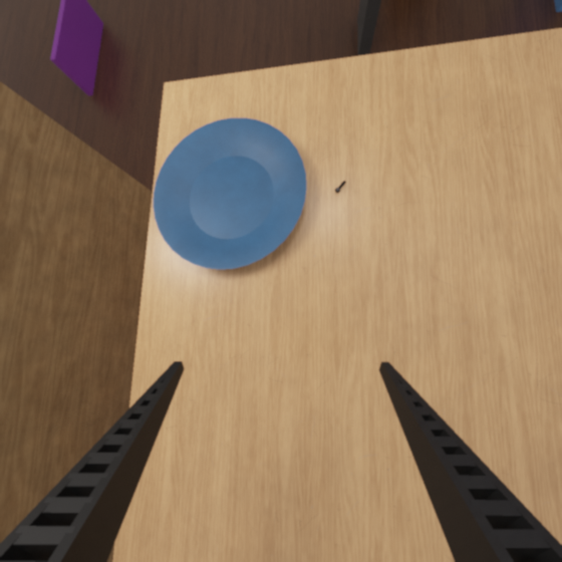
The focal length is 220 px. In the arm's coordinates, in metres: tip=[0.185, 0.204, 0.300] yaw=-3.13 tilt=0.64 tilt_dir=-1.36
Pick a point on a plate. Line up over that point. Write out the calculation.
Plate: at (229, 193)
Going straight down, the gripper lands at: (302, 328)
Error right in the picture ≈ -0.127 m
Error up in the picture ≈ 0.230 m
Picture right, in the arm's axes = (cos(yaw), sin(yaw)) = (cos(-3.13), sin(-3.13)) = (-1.000, -0.012)
Picture up, in the arm's axes = (-sin(yaw), cos(yaw)) = (0.012, -1.000)
Move = error right × picture right + error up × picture up = -0.127 × (-1.000, -0.012) + 0.230 × (0.012, -1.000) = (0.130, -0.228) m
Goal = tip + move = (0.185, 0.204) + (0.130, -0.228) = (0.315, -0.024) m
Distance to move = √(0.130² + (-0.228)²) = 0.262 m
Lined up before moving (within 0.02 m)? 0.262 ≥ 0.02, so no
